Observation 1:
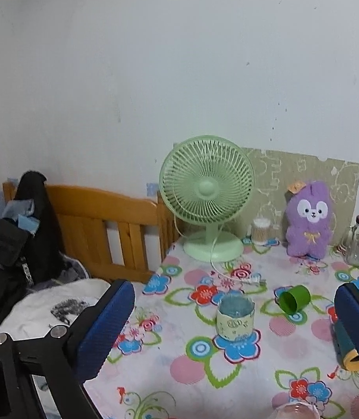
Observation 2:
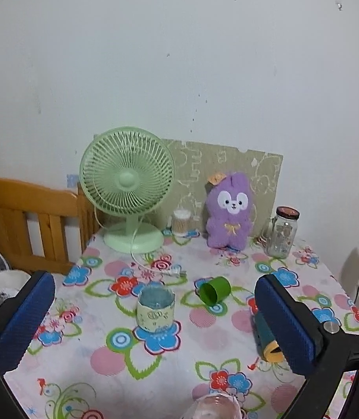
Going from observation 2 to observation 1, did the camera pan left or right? Left.
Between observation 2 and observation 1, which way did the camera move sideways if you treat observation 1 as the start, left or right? Right.
